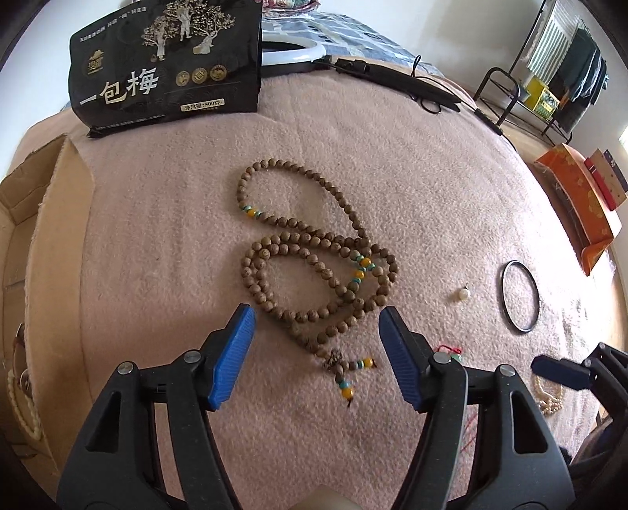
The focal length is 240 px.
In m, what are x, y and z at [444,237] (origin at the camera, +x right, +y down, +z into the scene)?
(0.103, -0.008, 0.173)

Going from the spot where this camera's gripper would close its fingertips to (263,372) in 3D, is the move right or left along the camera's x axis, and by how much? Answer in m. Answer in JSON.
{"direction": "left", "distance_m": 0.026}

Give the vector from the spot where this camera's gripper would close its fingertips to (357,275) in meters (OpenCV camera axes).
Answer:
(0.026, -0.018, 0.013)

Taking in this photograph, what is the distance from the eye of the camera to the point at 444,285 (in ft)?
0.500

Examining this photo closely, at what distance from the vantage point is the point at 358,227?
158mm

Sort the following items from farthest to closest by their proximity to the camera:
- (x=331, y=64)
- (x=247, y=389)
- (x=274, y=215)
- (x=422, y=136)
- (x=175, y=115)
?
(x=331, y=64), (x=422, y=136), (x=175, y=115), (x=274, y=215), (x=247, y=389)

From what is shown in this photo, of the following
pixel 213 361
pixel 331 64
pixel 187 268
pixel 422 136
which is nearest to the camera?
pixel 213 361

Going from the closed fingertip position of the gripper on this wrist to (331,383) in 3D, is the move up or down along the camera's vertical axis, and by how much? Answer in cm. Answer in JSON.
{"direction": "down", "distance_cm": 3.8}

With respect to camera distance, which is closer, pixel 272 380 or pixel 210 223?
pixel 272 380

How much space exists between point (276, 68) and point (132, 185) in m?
0.232

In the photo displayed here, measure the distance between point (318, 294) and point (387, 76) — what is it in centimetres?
33.9

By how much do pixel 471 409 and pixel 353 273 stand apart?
13.2cm

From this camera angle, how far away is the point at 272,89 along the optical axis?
0.813 ft

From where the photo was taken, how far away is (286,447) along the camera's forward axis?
95 mm

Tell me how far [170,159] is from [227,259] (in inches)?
4.50

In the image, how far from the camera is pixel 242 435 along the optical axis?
94 mm

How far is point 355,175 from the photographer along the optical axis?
0.189m

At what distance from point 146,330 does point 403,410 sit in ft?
0.518

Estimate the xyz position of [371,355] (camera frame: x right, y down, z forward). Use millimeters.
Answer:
(32, 61, 125)

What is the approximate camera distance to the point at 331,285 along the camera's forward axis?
5.44 inches

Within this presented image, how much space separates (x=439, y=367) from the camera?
67mm

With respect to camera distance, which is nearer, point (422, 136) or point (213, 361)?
point (213, 361)

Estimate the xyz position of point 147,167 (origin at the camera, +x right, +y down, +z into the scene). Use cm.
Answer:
(-14.7, -7.0, 16.7)

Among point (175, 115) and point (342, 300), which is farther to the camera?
point (175, 115)

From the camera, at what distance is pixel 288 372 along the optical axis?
4.54 inches

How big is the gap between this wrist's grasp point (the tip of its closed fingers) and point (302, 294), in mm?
12

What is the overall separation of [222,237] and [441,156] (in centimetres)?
23.4
